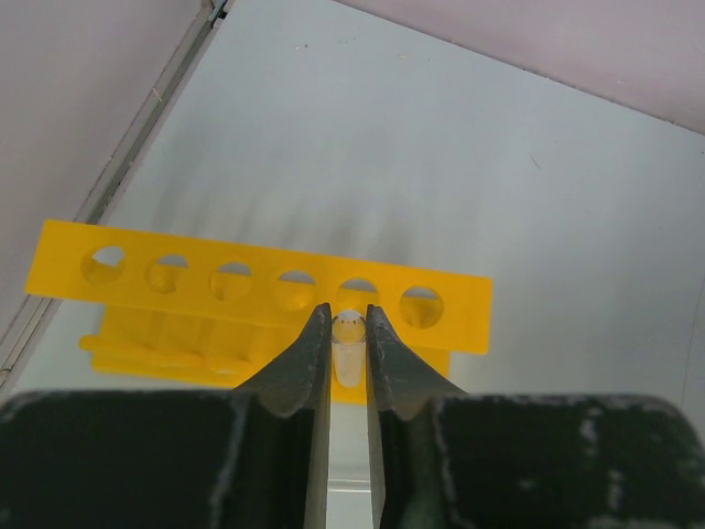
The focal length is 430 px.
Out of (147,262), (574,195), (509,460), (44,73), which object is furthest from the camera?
(574,195)

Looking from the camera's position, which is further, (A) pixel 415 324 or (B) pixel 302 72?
(B) pixel 302 72

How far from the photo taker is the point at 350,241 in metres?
0.313

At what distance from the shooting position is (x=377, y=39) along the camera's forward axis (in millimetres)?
355

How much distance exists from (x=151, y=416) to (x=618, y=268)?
1.165 ft

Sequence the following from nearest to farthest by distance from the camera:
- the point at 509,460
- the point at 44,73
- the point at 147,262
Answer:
the point at 509,460 → the point at 147,262 → the point at 44,73

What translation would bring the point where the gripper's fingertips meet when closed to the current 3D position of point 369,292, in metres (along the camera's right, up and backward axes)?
(0.009, 0.005, -0.067)

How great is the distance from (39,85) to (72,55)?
32mm

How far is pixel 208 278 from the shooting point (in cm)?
21.2

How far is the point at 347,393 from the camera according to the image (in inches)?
11.04

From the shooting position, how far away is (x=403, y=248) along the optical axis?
0.314 meters

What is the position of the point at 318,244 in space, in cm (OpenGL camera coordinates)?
(-2.7, 1.7, -31.2)

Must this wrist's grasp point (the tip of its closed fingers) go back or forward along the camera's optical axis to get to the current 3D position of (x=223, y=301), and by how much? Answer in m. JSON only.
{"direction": "forward", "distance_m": 0.061}

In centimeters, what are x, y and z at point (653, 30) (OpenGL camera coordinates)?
(20.6, 16.4, -29.5)

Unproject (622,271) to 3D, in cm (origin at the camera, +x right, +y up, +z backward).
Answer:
(19.9, -0.3, -31.8)

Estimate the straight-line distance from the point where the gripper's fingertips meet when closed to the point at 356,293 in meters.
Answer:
0.066

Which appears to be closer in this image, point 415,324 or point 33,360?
point 415,324

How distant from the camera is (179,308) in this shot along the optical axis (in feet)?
0.686

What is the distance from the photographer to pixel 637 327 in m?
0.308

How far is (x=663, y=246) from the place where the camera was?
1.063 feet

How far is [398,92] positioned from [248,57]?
125 millimetres

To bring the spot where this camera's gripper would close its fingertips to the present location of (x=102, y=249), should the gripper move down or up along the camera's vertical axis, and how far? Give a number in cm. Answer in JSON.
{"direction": "up", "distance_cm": 2.7}

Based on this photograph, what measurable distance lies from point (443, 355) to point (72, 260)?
22.0cm

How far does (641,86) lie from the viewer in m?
0.339

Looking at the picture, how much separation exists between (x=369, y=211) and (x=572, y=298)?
6.33 inches

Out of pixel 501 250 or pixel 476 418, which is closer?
pixel 476 418

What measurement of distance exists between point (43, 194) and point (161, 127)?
9.6cm
